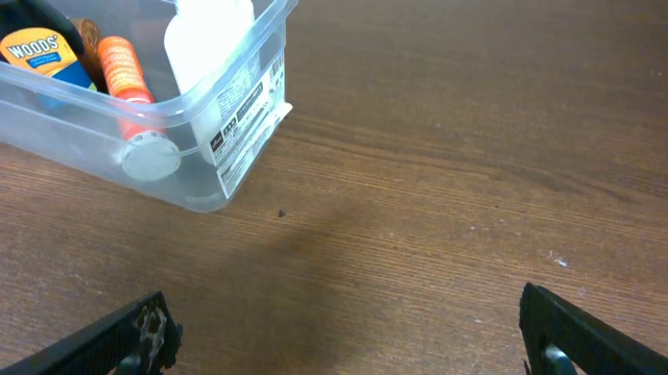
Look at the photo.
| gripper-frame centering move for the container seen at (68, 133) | Left 146 millimetres, then up 21 millimetres. |
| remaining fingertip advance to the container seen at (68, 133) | 108 millimetres. |
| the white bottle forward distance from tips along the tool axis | 111 millimetres. |
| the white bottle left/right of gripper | Left. |
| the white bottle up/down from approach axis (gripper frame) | Up 74 millimetres. |
